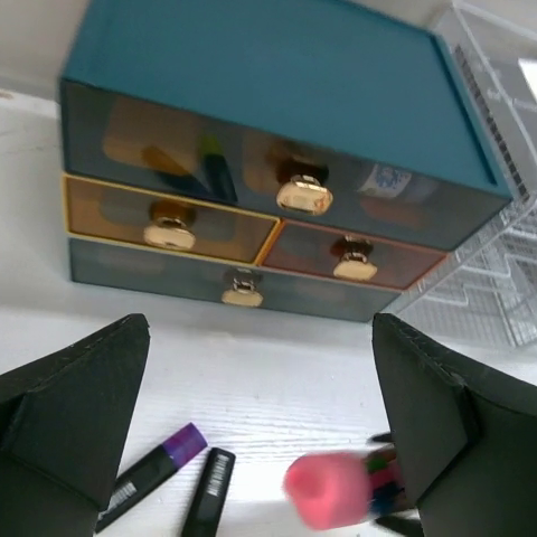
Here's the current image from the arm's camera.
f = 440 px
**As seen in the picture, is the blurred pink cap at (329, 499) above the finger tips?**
No.

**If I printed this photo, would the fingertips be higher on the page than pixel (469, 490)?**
Yes.

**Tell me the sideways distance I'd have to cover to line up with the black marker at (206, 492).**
That's 0.050m left.

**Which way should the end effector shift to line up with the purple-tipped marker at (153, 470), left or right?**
Left for the purple-tipped marker at (153, 470).

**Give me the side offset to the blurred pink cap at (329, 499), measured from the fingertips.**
About 0.037m right.

